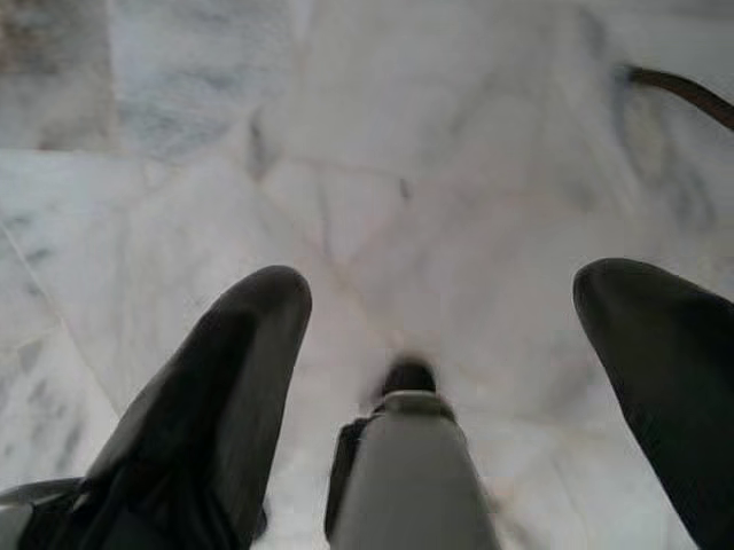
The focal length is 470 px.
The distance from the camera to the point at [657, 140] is 636 millimetres.
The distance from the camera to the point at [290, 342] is 90 millimetres.
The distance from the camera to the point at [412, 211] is 664 millimetres.
